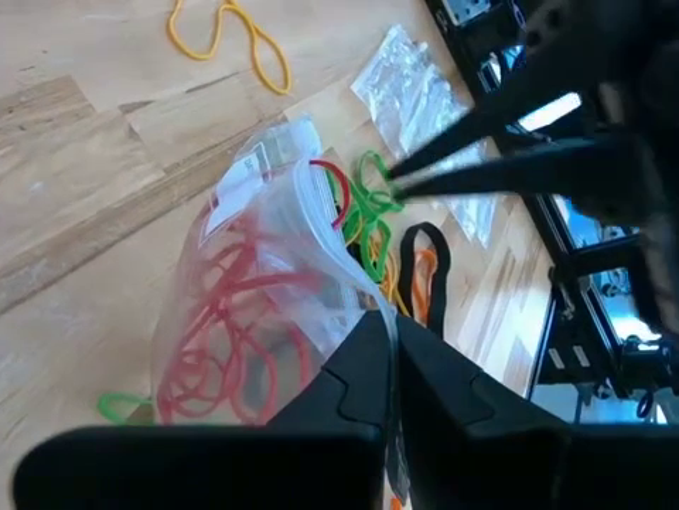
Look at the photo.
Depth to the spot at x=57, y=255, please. 213 millimetres
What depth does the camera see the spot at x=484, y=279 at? 525 millimetres
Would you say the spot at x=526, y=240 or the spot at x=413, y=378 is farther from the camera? The spot at x=526, y=240
